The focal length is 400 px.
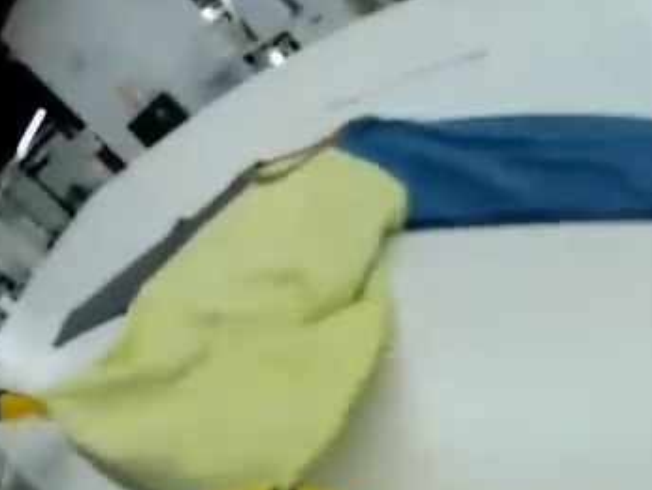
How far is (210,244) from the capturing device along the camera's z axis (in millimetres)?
429

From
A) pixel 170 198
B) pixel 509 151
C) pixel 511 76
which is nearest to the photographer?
pixel 509 151

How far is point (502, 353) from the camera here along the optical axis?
0.172 meters

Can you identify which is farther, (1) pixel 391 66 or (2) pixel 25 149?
(2) pixel 25 149

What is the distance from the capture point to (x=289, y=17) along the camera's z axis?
2.243 m

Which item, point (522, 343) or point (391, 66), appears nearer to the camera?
point (522, 343)

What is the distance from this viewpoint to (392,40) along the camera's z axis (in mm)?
656

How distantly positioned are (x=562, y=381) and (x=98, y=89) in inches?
134.08

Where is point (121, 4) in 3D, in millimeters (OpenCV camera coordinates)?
(-1452, -1918, 2322)

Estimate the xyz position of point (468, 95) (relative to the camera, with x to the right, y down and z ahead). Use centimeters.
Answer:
(14.7, -15.5, 36.6)

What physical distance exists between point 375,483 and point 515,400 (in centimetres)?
7.4

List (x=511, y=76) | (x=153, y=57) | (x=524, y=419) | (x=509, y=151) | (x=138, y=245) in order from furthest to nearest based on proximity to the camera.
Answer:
(x=153, y=57) > (x=138, y=245) > (x=511, y=76) > (x=509, y=151) > (x=524, y=419)

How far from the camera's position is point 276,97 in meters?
0.800

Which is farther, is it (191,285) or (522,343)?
(191,285)

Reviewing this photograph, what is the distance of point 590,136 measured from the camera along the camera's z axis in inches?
9.15

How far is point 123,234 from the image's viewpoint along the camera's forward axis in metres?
0.743

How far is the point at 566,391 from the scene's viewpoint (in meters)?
0.140

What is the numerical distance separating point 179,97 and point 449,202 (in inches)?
113.56

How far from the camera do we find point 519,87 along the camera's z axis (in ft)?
1.076

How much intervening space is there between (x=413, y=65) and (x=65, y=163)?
5971 millimetres

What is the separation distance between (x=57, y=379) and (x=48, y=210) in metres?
6.020

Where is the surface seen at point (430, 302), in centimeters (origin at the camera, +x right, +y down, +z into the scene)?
(6.0, 3.1, 21.8)

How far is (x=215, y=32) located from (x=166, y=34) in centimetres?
55.3
